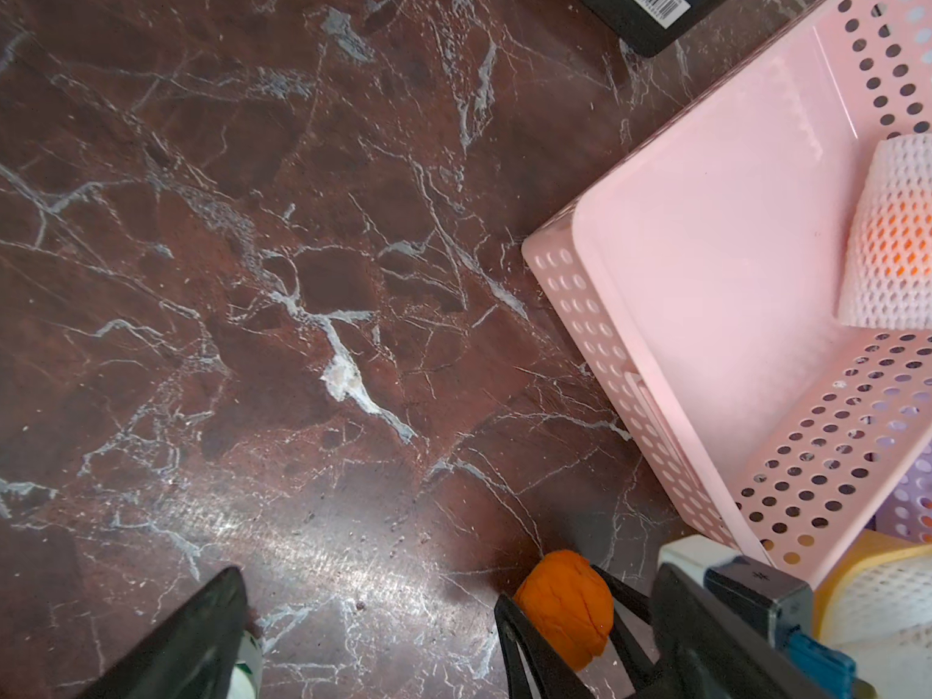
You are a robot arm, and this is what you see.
Determine whether the pink basket at pixel (780, 410) is within 890 mm of the end-effector fingertips. True or false? True
Fingertips to the orange at pixel (565, 596): how far? 174 mm
